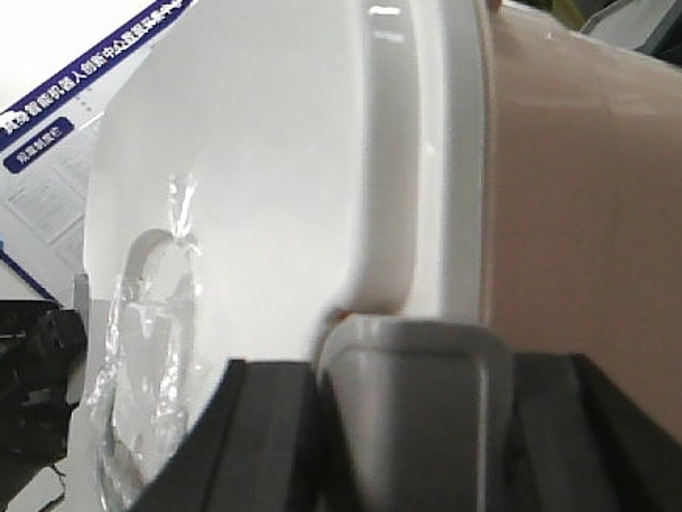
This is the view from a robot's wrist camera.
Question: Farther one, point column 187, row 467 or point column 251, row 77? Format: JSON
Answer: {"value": "point column 251, row 77"}

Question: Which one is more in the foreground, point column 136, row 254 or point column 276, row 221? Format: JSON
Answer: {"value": "point column 276, row 221"}

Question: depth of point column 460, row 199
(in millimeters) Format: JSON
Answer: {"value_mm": 124}

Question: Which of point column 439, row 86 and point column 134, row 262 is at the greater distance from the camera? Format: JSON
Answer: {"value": "point column 134, row 262"}

